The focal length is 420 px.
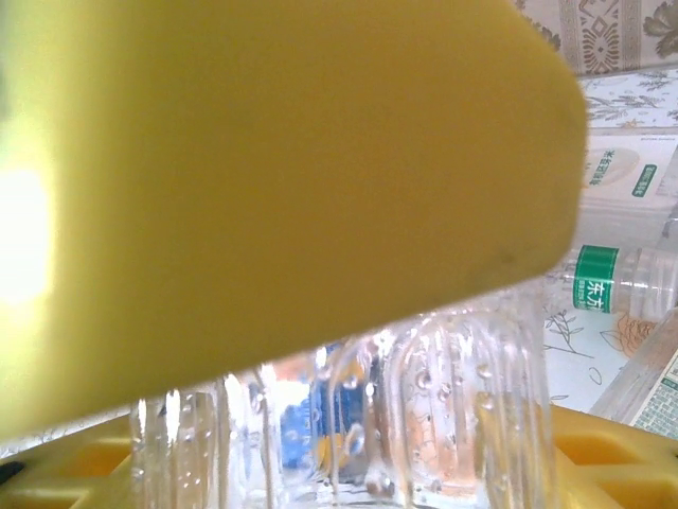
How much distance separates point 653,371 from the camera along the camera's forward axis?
0.581ft

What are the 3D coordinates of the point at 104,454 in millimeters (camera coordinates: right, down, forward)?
(-41, 35, 71)

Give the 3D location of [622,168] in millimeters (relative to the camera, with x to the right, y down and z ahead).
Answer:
(179, -55, 261)

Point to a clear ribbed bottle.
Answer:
(424, 414)

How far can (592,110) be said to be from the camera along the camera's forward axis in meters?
0.38

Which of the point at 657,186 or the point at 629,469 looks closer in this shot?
the point at 629,469

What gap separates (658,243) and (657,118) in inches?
6.67

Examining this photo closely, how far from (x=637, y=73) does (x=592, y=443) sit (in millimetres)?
441

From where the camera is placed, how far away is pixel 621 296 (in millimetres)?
224

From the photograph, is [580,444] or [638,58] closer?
[580,444]

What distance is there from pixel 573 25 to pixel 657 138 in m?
0.22

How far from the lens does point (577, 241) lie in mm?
261

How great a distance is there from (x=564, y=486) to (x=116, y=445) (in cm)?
7.2

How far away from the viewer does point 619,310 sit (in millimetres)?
231

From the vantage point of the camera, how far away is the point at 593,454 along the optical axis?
7.1 centimetres

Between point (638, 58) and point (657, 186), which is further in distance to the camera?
point (638, 58)

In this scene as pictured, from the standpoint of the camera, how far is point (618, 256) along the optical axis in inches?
9.01

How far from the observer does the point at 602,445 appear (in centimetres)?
7.0
